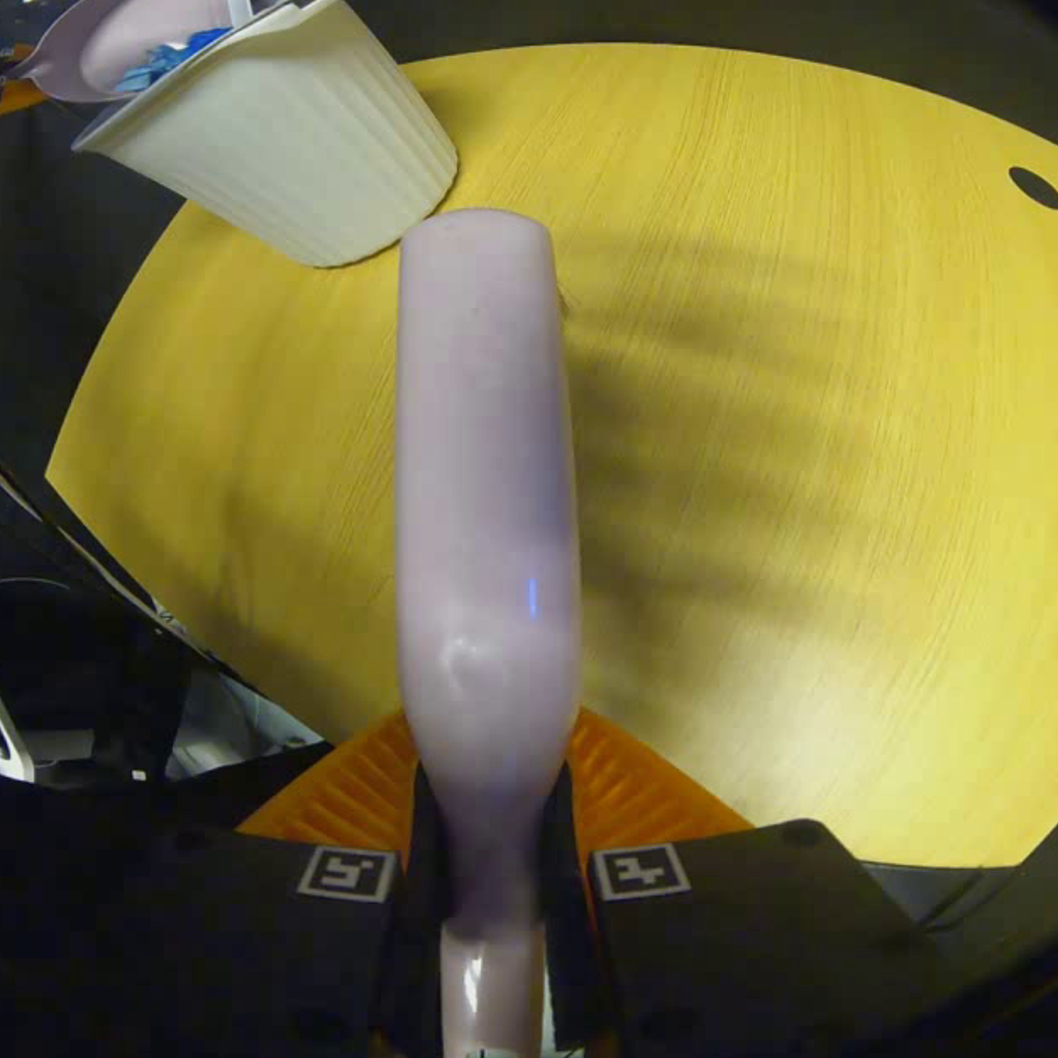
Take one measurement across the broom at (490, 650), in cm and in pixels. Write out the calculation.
Physical size ~ 3.3 cm
Edge pixels: (399, 654), (582, 648)
Size in the image = sqrt((582 - 399)**2 + (654 - 648)**2) = 183 px
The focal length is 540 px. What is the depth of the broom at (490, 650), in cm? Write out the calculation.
Distance from the camera = focal length * physical size / size in the image = 540 * 3.3 / 183 = 9.7 cm
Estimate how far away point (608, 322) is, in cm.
26.1
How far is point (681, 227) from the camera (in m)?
0.251
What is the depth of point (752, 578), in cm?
22.0
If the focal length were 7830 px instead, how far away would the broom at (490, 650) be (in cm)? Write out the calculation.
Distance from the camera = focal length * physical size / size in the image = 7830 * 3.3 / 183 = 141.2 cm
